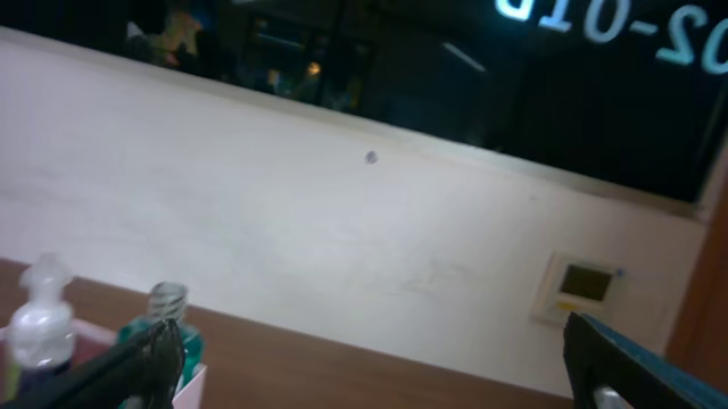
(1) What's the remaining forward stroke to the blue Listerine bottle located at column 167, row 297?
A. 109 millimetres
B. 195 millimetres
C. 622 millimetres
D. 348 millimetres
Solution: B
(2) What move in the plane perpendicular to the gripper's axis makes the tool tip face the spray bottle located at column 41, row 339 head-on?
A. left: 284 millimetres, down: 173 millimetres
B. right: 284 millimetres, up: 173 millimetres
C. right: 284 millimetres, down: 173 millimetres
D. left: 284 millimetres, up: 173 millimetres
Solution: A
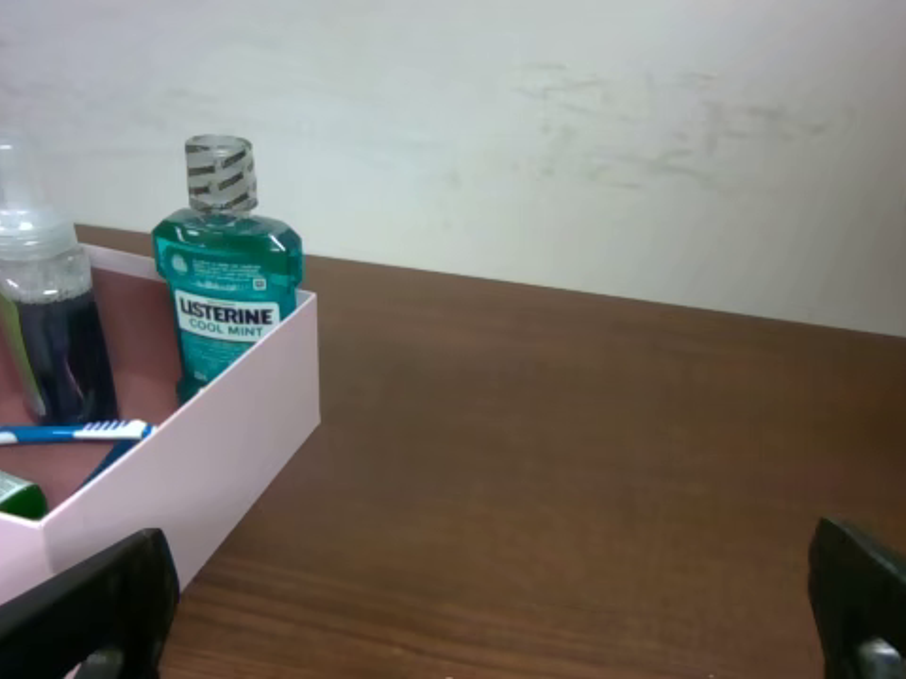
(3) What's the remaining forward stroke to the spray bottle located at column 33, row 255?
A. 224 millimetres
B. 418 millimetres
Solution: A
